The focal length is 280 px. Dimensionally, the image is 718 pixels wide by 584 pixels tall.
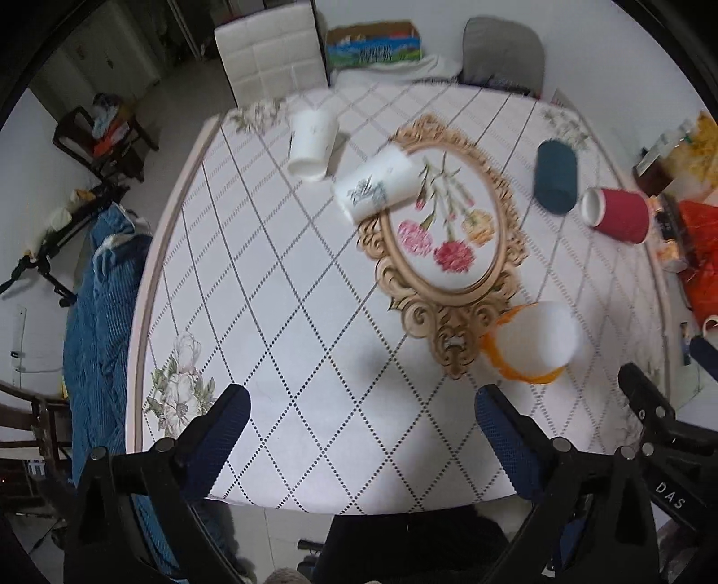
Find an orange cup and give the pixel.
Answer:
(534, 344)

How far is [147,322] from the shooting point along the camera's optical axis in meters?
0.315

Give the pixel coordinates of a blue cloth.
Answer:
(103, 306)

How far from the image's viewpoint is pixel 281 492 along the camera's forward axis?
0.802 ft

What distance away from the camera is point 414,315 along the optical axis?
29.0 centimetres

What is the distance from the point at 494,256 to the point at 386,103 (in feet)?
1.105

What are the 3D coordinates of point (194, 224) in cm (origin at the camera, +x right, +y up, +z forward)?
(-25.4, 12.2, 35.3)

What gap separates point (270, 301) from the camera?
307 mm

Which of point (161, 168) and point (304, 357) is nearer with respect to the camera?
point (304, 357)

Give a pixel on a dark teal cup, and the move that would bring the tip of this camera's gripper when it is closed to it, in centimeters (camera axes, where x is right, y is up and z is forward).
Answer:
(555, 176), offset (25.8, 20.5, 13.8)

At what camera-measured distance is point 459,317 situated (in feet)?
0.938

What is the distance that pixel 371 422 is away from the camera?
263mm

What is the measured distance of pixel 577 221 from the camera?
308 mm

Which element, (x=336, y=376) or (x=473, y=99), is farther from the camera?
(x=473, y=99)

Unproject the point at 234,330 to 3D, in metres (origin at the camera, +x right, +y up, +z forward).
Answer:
(-0.150, -0.030, 0.301)

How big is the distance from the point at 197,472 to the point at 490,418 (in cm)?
10.4

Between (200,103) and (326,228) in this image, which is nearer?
(326,228)

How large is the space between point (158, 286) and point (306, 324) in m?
0.251

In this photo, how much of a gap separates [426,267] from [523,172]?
0.800ft

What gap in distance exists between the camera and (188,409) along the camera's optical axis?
27.8cm

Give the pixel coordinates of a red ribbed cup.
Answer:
(619, 214)

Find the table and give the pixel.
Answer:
(278, 288)
